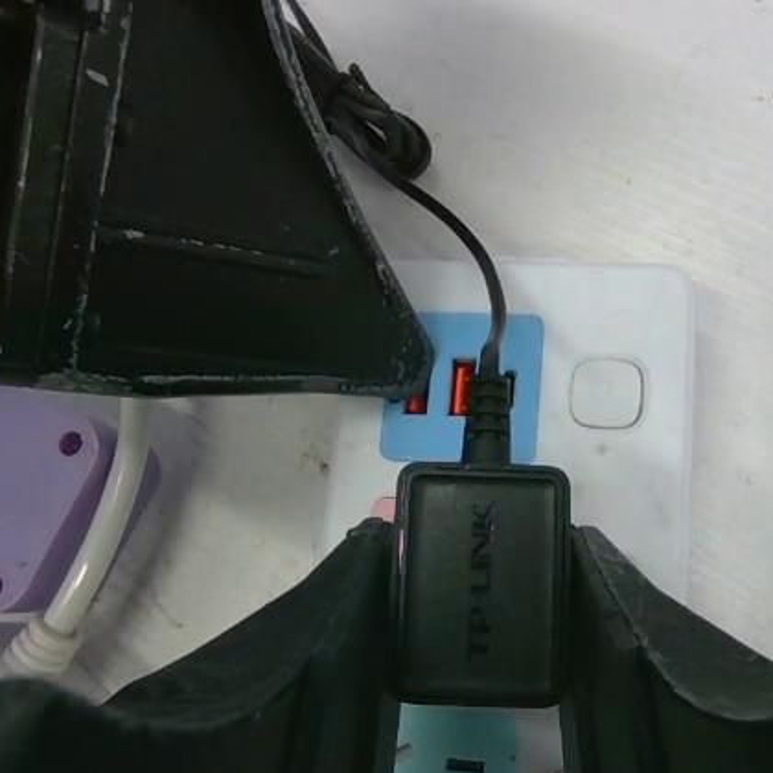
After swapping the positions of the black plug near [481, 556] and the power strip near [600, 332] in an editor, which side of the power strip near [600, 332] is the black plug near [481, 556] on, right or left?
Right

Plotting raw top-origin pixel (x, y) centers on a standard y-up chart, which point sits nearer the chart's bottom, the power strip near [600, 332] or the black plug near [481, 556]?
The power strip

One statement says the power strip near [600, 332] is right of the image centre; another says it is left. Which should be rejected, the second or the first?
The second

